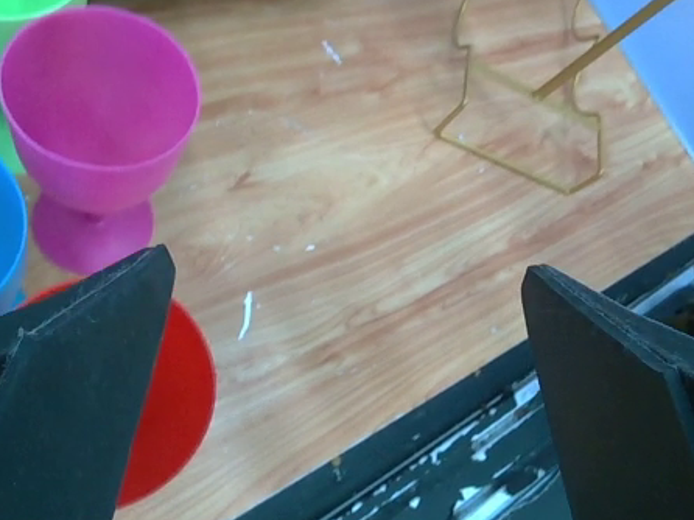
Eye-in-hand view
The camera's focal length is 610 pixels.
left/right shift for the red bowl located at (178, 410):
65 millimeters to the left.
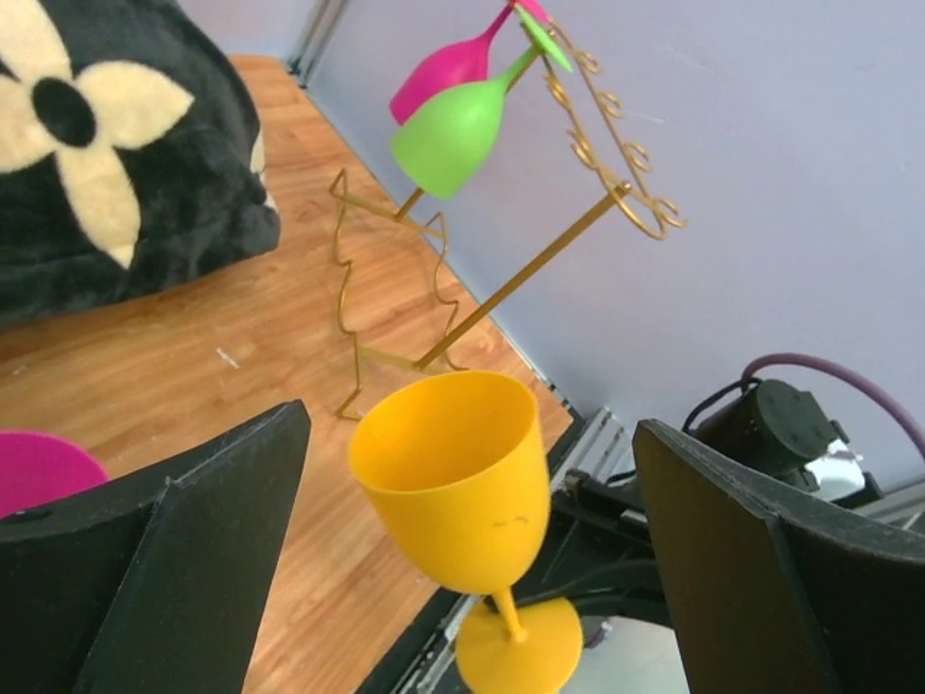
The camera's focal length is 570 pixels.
left/right shift for the flowered black pillow located at (133, 191):
218 millimeters to the left.
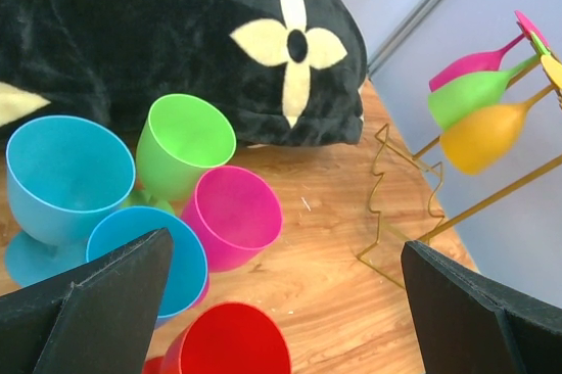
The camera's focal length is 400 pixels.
left/right shift for the flowered black pillow located at (89, 32):
175 millimeters to the left.
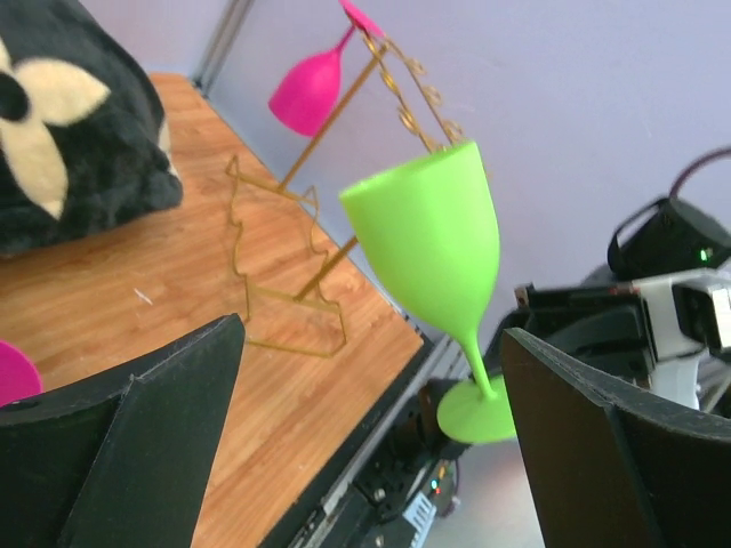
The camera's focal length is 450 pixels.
left/right shift for the flowered black pillow located at (85, 139):
248 millimeters to the left.
